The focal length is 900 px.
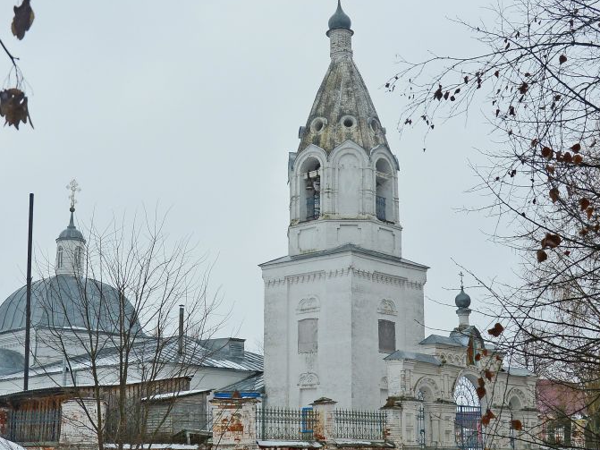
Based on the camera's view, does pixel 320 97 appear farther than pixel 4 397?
Yes

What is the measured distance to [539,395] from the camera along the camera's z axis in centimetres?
904

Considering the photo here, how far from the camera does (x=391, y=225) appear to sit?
3166cm

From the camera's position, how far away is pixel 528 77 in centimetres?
566

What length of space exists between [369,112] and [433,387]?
1058 cm

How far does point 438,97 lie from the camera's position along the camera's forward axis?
19.5 feet

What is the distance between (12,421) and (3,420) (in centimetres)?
28

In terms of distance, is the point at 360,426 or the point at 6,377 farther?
the point at 6,377

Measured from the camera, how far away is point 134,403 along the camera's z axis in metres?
11.5

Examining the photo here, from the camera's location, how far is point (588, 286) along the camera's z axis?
594 cm

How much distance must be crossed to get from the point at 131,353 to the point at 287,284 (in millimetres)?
17207

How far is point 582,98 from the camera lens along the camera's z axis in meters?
5.36

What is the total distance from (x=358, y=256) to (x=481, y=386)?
24930 mm

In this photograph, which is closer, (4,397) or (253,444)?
(253,444)

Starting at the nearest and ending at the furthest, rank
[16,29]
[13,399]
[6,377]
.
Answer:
[16,29] → [13,399] → [6,377]

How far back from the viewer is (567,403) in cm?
1317

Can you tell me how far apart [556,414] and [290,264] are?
25.2 metres

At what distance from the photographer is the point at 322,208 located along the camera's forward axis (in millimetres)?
31012

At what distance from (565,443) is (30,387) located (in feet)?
118

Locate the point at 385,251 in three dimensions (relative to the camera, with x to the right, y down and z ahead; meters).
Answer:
(2.95, 0.93, 31.25)

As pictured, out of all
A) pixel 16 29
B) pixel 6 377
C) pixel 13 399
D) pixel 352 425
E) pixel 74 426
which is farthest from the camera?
pixel 6 377

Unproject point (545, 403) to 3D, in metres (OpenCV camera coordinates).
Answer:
(2.04, 1.48, 7.56)

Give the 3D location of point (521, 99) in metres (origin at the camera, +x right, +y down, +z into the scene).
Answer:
(1.39, -0.78, 5.75)
